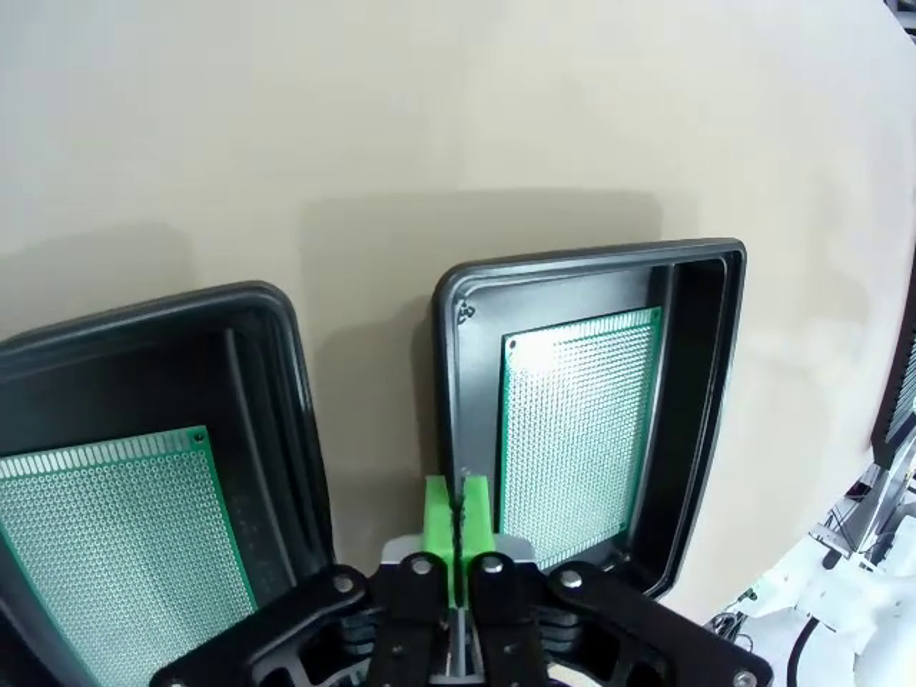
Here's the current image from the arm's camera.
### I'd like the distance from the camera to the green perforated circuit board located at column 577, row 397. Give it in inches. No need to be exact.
About 8 in from the camera.

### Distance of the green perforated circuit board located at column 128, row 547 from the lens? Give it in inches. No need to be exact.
That's 5 in.

